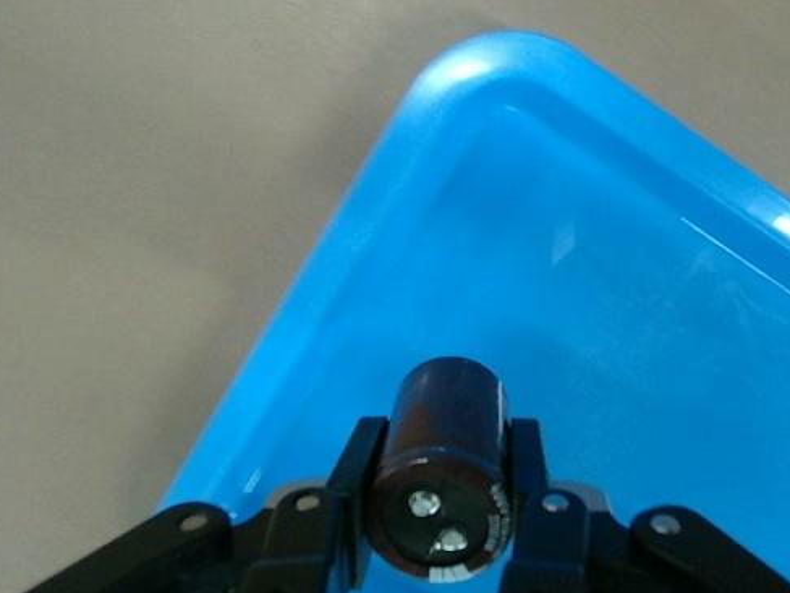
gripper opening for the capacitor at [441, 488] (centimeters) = 2.6
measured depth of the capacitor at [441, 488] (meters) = 0.121
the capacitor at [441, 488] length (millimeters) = 53
